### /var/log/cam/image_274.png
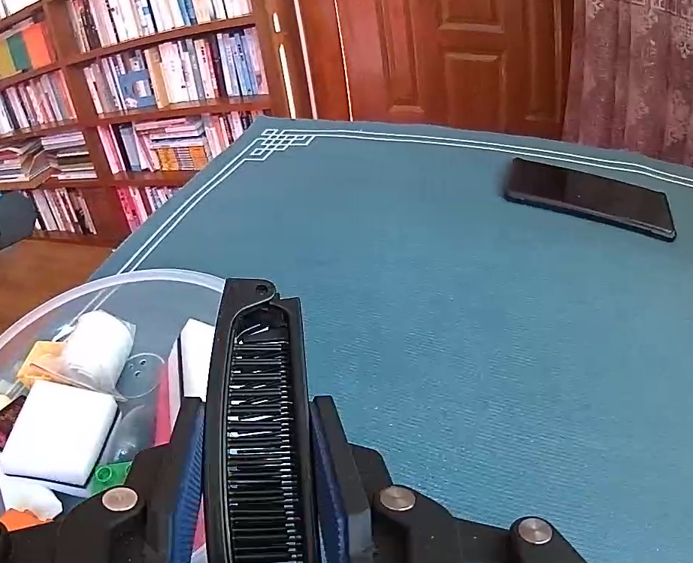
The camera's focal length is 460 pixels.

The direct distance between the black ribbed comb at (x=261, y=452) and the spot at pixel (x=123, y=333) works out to 18.7 cm.
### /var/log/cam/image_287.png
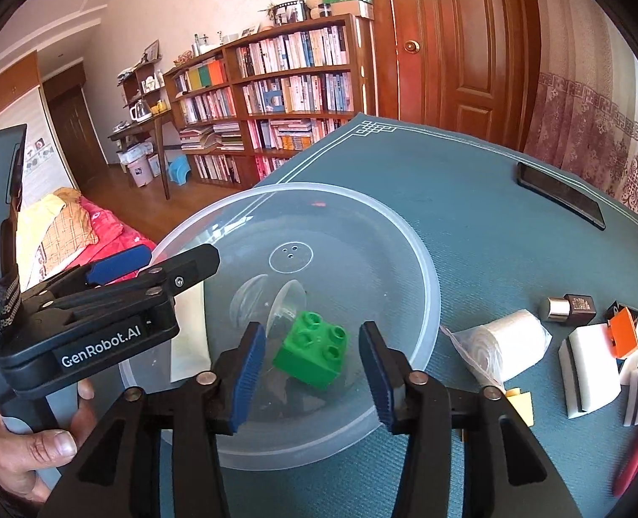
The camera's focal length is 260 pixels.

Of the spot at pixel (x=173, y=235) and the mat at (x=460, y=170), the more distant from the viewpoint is the mat at (x=460, y=170).
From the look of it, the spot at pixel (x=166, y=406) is 6.0 cm from the camera.
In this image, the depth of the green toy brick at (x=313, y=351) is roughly 10.5 cm.
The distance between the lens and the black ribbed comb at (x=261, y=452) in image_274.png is 10.3 cm.
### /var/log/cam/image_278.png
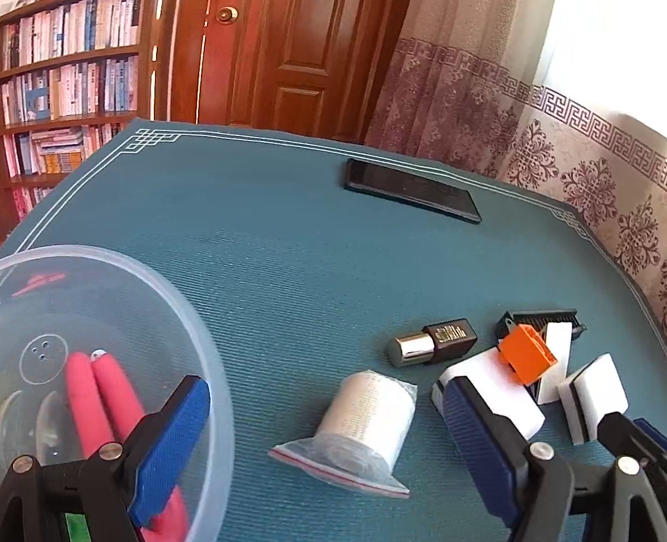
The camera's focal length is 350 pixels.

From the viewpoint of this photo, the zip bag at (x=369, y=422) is 13.2 cm away.
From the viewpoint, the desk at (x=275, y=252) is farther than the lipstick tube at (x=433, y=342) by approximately 6.0 cm.
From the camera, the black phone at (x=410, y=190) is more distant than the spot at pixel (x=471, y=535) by 24.9 cm.
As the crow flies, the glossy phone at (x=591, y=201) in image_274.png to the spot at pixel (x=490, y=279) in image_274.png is 14.6 cm.
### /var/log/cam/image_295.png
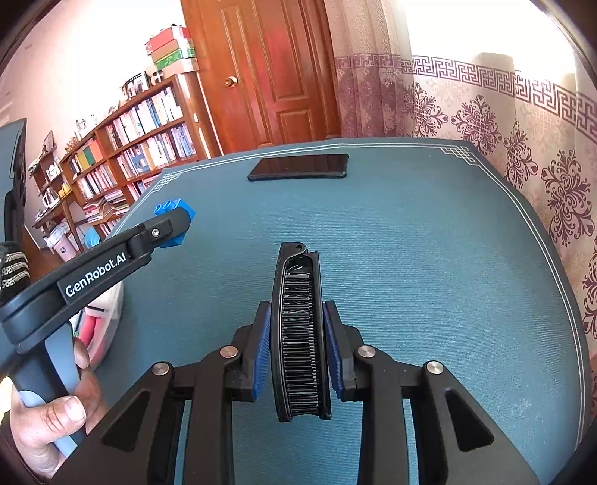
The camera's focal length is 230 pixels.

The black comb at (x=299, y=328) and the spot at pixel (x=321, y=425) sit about 8.2 cm from each other.
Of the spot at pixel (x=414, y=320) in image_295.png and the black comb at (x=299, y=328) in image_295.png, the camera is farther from the spot at pixel (x=414, y=320) in image_295.png.
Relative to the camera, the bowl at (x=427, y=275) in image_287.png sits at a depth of 14.2 cm.
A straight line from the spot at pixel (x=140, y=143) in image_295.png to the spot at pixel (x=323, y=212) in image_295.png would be 148.6 cm long.
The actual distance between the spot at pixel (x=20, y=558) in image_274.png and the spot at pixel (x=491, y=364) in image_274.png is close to 23.9 cm.
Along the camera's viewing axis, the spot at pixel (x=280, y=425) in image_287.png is 11.8 cm out.
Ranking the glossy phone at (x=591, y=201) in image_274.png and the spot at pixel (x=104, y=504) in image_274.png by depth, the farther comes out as the glossy phone at (x=591, y=201) in image_274.png.
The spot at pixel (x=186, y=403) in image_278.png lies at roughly 8.9 cm from the camera.
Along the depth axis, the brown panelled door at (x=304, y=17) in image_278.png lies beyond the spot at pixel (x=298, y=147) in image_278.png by 52.9 cm.
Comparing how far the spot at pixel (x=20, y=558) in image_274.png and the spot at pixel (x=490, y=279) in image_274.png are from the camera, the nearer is the spot at pixel (x=20, y=558) in image_274.png.
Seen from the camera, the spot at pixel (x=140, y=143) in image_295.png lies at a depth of 112.3 cm.
